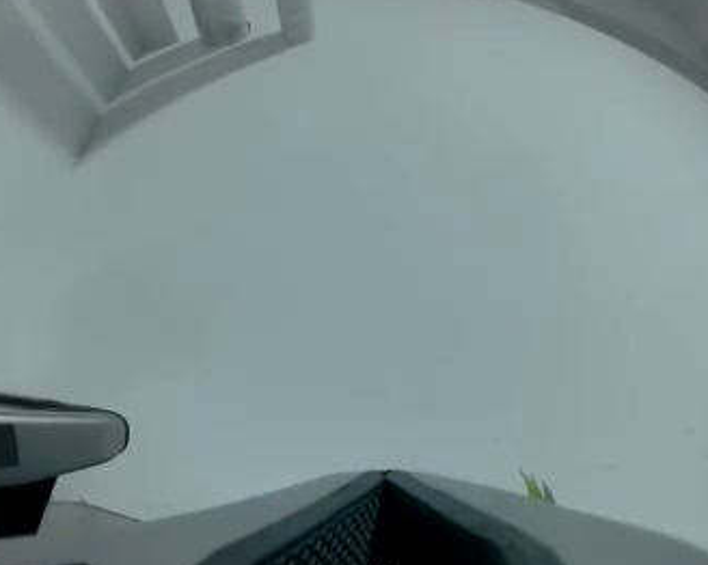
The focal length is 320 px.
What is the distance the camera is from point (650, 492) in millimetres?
470

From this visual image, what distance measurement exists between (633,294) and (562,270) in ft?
0.701

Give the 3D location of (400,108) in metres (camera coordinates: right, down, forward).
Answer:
(0.101, -0.403, 0.708)

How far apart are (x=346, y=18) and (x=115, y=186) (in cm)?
74.7

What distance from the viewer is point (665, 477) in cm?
47.8

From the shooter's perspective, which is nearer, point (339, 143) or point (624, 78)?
point (339, 143)

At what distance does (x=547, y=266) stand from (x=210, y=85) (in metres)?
0.882

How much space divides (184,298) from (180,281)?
35 millimetres

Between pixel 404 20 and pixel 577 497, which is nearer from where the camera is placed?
pixel 577 497

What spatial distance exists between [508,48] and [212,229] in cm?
95.8

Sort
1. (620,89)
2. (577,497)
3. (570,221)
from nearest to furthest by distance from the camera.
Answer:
(577,497) < (570,221) < (620,89)

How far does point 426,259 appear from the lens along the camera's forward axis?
1.980 feet

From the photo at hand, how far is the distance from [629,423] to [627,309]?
10.15 inches

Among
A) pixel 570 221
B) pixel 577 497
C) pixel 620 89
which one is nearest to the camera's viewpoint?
pixel 577 497

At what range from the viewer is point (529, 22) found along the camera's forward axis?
86.7 cm

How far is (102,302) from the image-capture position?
562 millimetres

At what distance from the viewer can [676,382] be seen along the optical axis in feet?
1.782

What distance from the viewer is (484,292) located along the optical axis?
0.589 metres

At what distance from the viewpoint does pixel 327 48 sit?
76.1 centimetres

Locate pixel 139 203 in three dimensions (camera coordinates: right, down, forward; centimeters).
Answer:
(-44.9, -16.9, 62.2)

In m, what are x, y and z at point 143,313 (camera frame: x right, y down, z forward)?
(-0.394, 0.052, 0.559)

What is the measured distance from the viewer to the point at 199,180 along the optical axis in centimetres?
63.9

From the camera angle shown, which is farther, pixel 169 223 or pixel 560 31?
pixel 560 31
